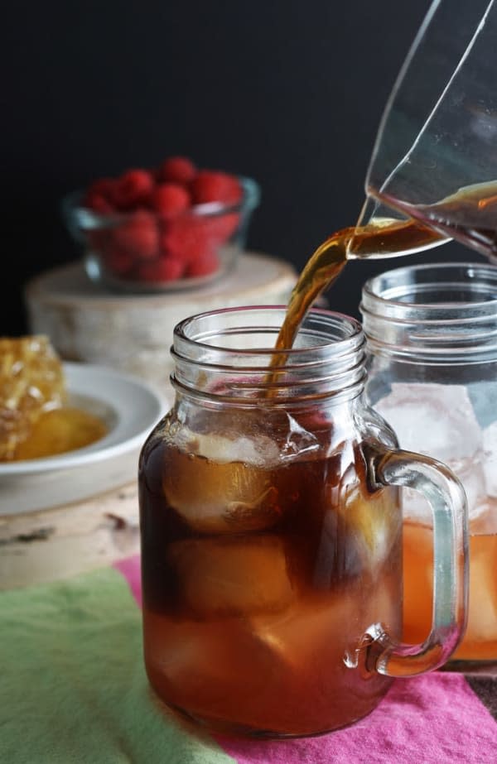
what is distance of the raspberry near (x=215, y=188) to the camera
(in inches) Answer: 33.3 inches
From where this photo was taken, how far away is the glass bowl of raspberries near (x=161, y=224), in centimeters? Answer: 83.5 centimeters
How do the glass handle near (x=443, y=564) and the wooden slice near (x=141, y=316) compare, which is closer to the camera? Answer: The glass handle
